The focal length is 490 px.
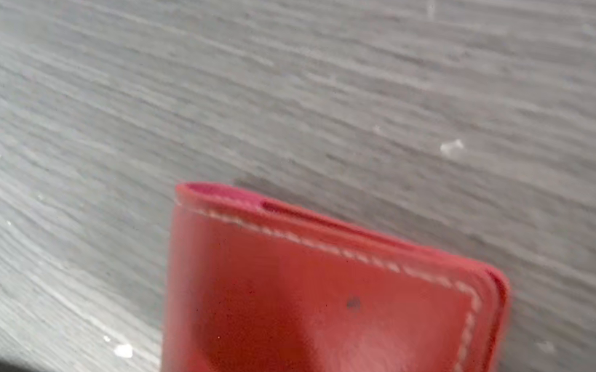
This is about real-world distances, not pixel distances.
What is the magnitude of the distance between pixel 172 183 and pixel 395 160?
0.202ft

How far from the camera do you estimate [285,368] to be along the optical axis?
0.092m

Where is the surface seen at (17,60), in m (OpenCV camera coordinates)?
(-0.085, -0.034, 0.167)

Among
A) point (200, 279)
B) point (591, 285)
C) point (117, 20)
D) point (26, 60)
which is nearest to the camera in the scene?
point (591, 285)

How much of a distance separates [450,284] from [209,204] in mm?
48

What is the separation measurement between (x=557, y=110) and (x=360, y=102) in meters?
0.037

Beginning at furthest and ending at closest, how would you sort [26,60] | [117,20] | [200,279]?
[26,60] > [117,20] > [200,279]

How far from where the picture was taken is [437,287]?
0.078 m

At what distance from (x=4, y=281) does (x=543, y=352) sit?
178 mm

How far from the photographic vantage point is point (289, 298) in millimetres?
91

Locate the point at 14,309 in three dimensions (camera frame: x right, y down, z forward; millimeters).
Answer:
(-99, 42, 181)

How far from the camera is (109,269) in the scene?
0.492 ft

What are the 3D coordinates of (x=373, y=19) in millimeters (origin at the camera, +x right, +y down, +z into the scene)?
(15, -29, 98)

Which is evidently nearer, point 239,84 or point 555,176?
point 555,176

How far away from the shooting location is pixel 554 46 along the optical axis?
8.0 cm

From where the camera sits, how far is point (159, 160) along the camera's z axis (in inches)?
5.26

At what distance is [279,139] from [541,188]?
5.5cm

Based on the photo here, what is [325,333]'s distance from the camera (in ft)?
0.289

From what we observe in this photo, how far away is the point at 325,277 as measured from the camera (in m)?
0.087

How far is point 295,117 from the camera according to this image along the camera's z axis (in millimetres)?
109

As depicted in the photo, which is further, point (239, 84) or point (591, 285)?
point (239, 84)

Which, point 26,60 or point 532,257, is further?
point 26,60

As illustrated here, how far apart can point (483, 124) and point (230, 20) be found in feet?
0.203
